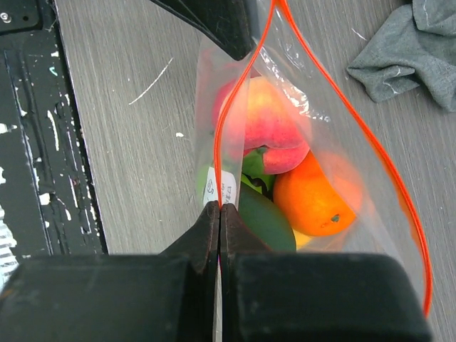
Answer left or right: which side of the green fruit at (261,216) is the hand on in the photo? left
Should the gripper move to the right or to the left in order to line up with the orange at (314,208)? right
